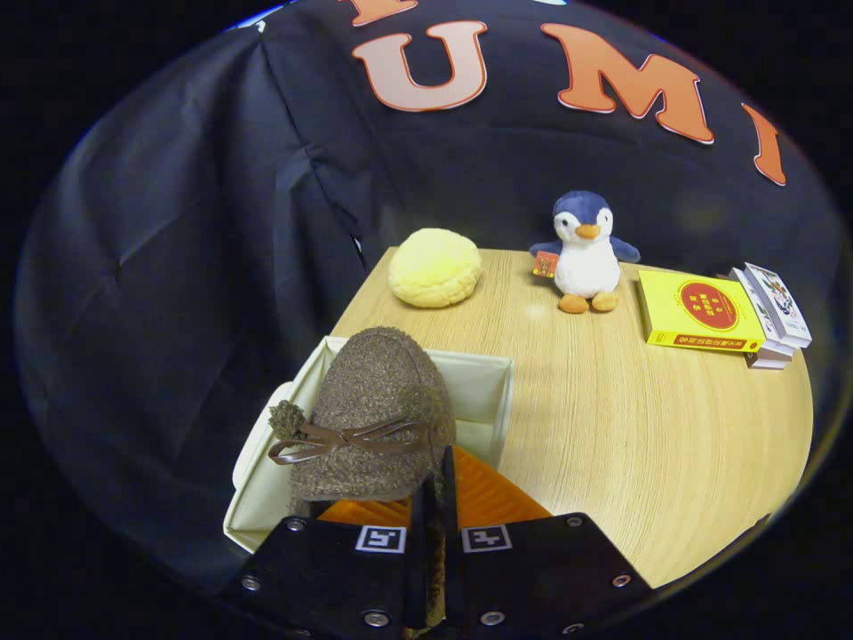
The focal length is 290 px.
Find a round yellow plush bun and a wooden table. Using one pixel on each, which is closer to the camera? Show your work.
Round yellow plush bun: at (434, 267), depth ~ 45.4 cm
Wooden table: at (658, 427), depth ~ 30.2 cm
Depths: 30.2 < 45.4
Answer: wooden table
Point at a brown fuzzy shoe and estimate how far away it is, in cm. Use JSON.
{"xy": [378, 413], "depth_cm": 13.6}
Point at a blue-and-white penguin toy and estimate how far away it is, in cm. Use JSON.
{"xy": [585, 253], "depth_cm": 41.5}
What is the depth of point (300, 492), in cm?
9.9
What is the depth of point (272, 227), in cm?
66.4
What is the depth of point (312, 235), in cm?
76.2
